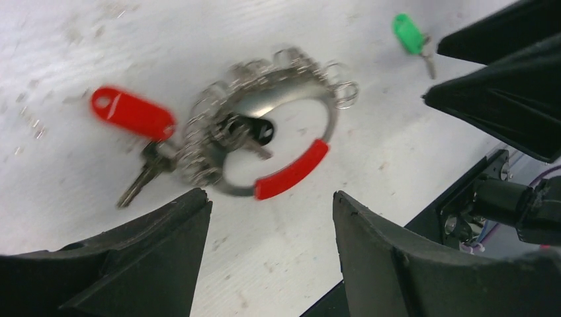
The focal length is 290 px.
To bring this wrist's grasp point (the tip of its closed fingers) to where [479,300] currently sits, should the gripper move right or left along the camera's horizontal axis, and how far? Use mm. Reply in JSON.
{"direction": "right", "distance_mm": 36}

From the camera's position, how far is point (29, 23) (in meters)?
0.143

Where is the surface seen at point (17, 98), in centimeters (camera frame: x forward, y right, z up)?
(14.6, -13.5, 3.3)

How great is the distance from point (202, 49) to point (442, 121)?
12.15 inches

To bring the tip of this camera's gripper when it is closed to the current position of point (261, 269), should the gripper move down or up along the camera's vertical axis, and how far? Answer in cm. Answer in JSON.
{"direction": "down", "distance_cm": 7.8}

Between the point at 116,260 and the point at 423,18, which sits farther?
the point at 423,18

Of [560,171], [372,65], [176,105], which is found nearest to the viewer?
[176,105]

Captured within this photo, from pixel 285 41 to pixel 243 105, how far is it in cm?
6.1

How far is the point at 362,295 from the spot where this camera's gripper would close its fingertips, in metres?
0.070

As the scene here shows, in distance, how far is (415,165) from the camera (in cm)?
34.5

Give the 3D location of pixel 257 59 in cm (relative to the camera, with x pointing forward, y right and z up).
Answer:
(21.0, -1.6, 7.6)

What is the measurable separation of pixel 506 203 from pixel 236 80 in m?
0.396

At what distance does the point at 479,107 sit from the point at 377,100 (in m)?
0.114

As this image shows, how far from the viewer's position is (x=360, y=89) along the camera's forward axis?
0.892 feet

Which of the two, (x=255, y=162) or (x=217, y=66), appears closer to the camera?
(x=217, y=66)

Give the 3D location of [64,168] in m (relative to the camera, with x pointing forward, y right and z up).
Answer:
(0.162, -0.123, -0.004)

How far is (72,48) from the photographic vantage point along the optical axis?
0.502ft

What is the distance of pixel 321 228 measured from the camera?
0.923 ft

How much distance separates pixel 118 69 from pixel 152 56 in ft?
0.070

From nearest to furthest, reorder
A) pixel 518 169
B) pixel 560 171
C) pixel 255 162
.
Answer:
pixel 255 162 → pixel 518 169 → pixel 560 171

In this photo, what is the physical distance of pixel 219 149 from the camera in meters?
0.207

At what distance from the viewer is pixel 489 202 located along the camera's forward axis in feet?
1.304

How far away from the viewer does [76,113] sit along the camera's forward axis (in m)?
0.160

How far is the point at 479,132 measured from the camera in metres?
0.414

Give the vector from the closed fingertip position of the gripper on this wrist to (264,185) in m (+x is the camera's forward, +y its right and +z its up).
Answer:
(0.083, -0.007, -0.002)

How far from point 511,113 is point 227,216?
20.3cm
